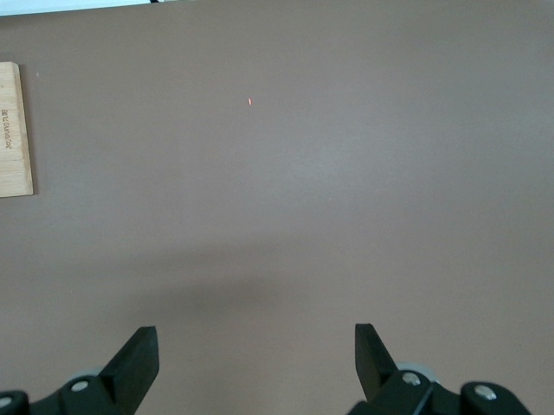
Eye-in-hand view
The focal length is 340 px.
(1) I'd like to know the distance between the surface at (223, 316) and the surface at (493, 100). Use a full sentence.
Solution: The segment joining the surface at (223, 316) and the surface at (493, 100) has a length of 64.3 centimetres.
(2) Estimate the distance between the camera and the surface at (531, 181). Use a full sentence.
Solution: Seen from the camera, the surface at (531, 181) lies at a depth of 61.8 centimetres.
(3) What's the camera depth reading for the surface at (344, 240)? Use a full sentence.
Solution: The estimated depth of the surface at (344, 240) from the camera is 62.2 centimetres.
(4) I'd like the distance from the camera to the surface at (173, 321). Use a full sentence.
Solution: From the viewpoint of this photo, the surface at (173, 321) is 62.5 centimetres away.
